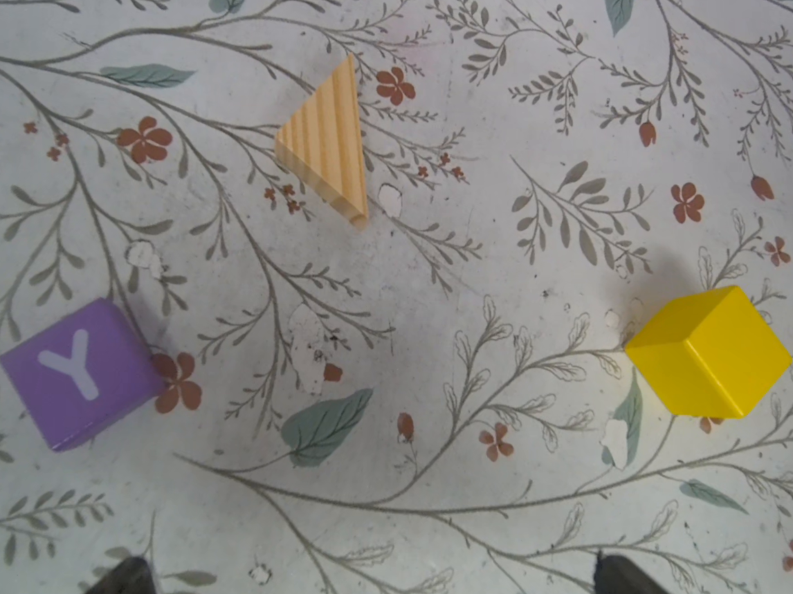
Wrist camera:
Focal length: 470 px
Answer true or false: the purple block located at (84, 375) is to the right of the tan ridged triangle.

false

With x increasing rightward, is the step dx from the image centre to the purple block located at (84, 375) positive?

no

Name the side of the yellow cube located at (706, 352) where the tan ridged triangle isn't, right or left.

right

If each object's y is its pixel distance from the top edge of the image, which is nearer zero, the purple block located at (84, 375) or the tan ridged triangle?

the tan ridged triangle

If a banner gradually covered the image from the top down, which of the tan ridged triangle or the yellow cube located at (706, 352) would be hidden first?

the tan ridged triangle

